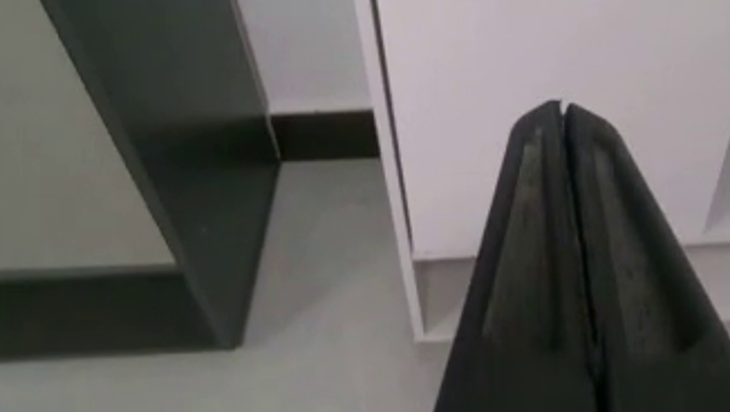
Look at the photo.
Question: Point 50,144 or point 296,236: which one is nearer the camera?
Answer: point 50,144

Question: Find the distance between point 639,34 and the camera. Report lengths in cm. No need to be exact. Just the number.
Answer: 36

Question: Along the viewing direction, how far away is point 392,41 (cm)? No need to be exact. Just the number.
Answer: 37

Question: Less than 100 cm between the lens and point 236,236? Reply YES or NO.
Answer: YES.

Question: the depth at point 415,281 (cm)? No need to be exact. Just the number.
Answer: 53

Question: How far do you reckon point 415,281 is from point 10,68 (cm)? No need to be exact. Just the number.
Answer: 28

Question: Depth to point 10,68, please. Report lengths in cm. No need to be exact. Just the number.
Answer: 41

